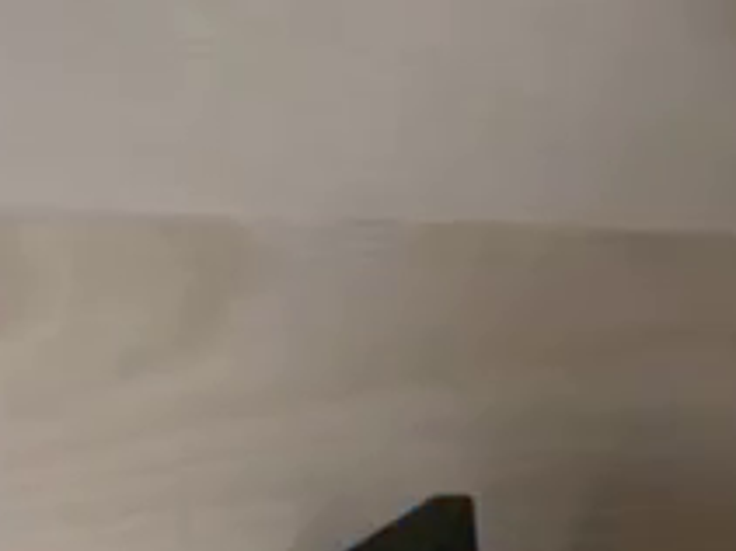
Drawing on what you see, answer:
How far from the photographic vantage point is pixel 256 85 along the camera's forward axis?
0.360 ft

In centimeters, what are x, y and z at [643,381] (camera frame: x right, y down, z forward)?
(2.6, 1.0, 10.4)

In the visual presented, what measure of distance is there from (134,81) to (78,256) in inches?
0.77

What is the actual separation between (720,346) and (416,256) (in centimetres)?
3.0

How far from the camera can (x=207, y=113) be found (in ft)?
0.37

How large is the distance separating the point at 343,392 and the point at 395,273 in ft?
0.05

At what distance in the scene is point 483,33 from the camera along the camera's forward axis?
10.0 centimetres

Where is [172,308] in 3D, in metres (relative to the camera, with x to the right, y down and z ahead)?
(-0.019, 0.004, 0.120)

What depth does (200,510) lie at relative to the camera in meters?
0.13

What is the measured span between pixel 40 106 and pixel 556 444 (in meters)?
0.06

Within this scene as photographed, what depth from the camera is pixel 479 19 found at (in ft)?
0.33

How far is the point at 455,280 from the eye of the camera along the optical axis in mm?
108

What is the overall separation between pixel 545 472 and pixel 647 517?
0.037ft

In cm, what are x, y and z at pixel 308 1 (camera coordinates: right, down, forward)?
(-0.5, -2.4, 10.5)

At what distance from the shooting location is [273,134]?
0.362 ft

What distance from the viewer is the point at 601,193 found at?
0.329ft

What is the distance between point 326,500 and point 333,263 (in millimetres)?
26

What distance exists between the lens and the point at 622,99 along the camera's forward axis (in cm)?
9.7
